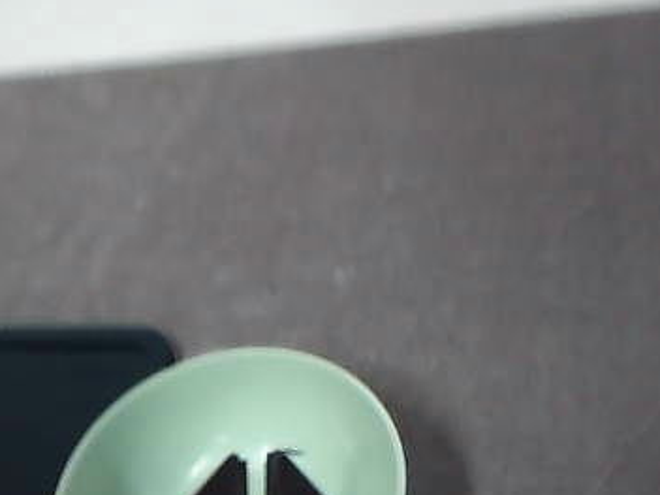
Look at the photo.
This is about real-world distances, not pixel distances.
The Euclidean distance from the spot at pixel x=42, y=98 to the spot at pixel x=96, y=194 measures 178 mm.
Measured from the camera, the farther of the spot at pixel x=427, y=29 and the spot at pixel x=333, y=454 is the spot at pixel x=427, y=29.
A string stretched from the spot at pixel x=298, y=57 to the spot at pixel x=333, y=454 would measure 407 mm.
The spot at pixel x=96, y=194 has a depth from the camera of 583 mm.
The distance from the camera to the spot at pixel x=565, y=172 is 515 mm.
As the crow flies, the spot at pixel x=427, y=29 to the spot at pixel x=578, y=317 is 330 mm.
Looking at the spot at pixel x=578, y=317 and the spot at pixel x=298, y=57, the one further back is the spot at pixel x=298, y=57.
